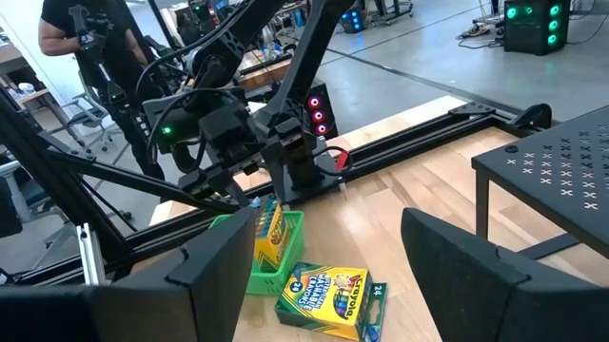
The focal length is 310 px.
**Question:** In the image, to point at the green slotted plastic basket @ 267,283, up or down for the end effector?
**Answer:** Down, as the camera sees it.

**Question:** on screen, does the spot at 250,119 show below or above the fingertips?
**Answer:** In the picture, the spot at 250,119 is above the fingertips.

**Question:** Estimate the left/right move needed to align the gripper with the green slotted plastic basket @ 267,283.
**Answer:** From here, 55 millimetres to the left.

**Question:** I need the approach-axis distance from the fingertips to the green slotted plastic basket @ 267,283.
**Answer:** Looks like 212 millimetres.

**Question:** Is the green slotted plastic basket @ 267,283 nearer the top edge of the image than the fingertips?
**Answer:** No.

